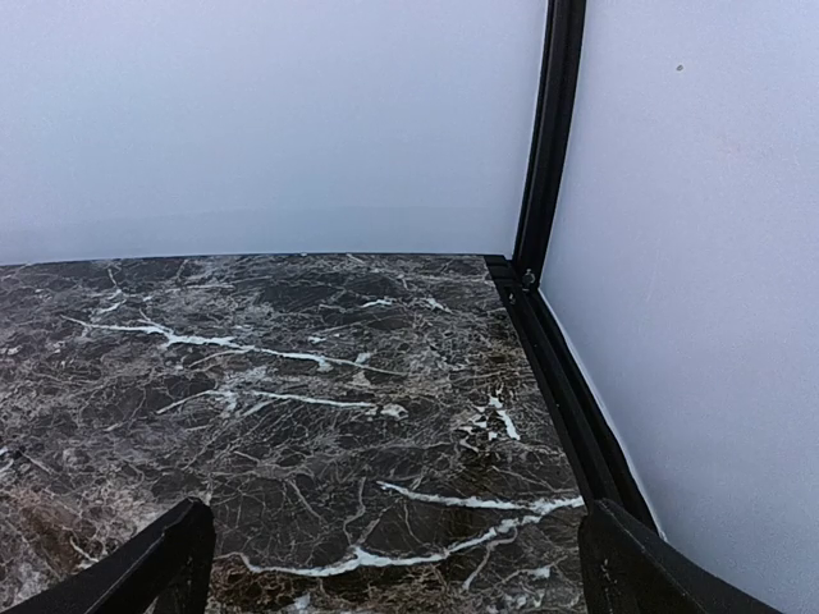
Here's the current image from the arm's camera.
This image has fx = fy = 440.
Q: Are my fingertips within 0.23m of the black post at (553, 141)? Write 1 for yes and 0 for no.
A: 0
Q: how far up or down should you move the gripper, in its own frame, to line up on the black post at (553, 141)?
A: 0.066m up
